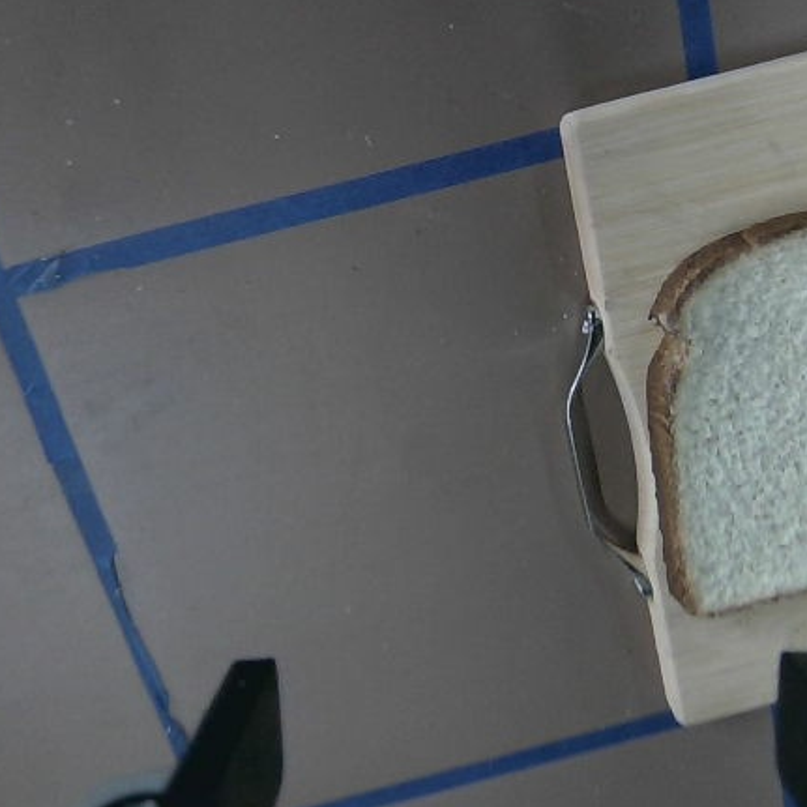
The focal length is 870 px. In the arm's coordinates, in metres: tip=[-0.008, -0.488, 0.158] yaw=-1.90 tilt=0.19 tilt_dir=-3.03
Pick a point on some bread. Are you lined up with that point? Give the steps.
Bread: at (806, 373)
Where the gripper would land: (457, 409)
Offset right in the picture ≈ 0.114 m
Offset up in the picture ≈ 0.015 m
Picture right, in the arm's axes = (cos(yaw), sin(yaw)) = (cos(-1.90), sin(-1.90)) = (-0.323, -0.946)
Picture up, in the arm's axes = (-sin(yaw), cos(yaw)) = (0.946, -0.323)
Move = offset right × picture right + offset up × picture up = 0.114 × (-0.323, -0.946) + 0.015 × (0.946, -0.323) = (-0.023, -0.113) m
New position = tip + move = (-0.008, -0.488) + (-0.023, -0.113) = (-0.031, -0.601) m
Distance to move = √((-0.023)² + (-0.113)²) = 0.115 m
Lined up (within 0.02 m)? 0.115 ≥ 0.02, so no
